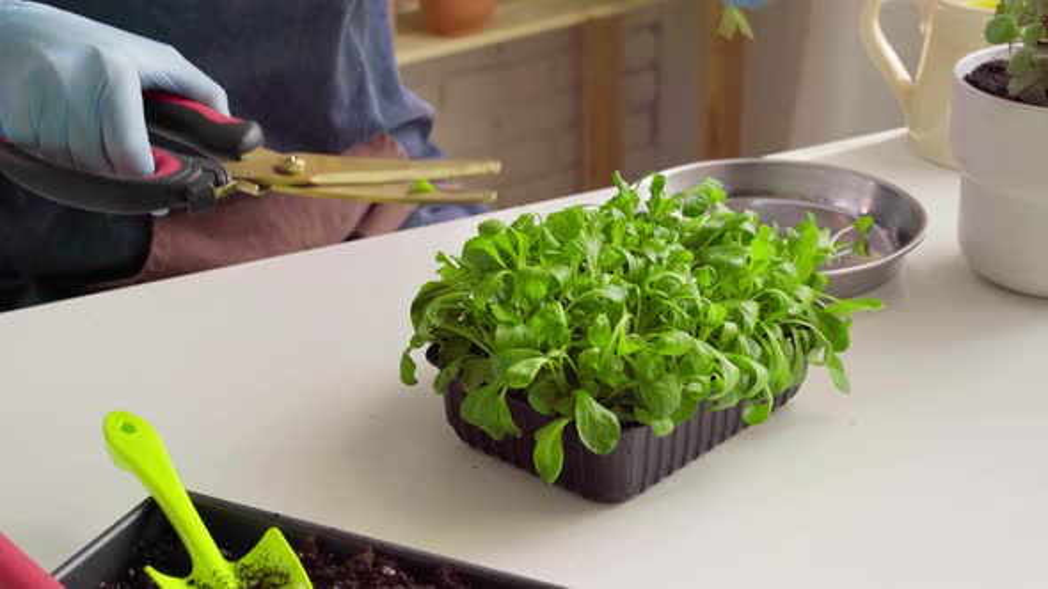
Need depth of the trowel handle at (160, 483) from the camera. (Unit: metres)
About 0.821 m from the camera.
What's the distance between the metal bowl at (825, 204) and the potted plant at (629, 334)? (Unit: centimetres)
Estimated: 29.4 cm.
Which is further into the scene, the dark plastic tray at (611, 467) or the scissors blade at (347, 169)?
The scissors blade is deeper.
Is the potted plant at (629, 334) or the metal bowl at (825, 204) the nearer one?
Should be the potted plant.
